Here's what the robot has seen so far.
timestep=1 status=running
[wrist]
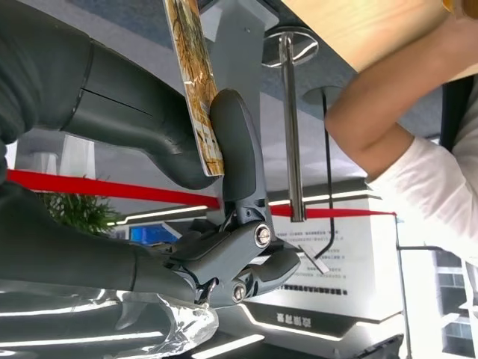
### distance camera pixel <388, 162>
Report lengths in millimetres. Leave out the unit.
568

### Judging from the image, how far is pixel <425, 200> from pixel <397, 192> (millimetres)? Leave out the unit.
51

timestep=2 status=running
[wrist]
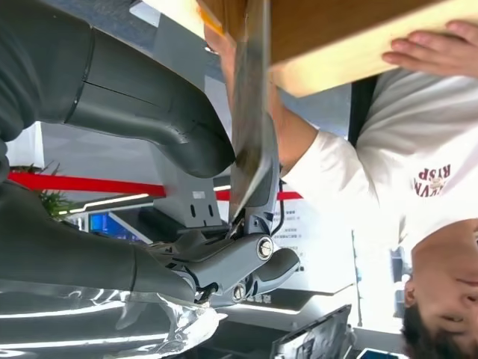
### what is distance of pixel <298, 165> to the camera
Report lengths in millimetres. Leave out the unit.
649

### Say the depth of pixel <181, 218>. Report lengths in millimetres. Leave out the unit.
1321

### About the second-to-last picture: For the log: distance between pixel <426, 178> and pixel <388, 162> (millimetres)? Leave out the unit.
74

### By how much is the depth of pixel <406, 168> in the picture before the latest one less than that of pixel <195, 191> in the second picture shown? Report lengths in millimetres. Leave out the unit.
828

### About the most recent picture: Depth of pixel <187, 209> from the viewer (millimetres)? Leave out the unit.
1341

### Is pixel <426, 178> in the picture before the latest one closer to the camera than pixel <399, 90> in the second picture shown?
Yep.

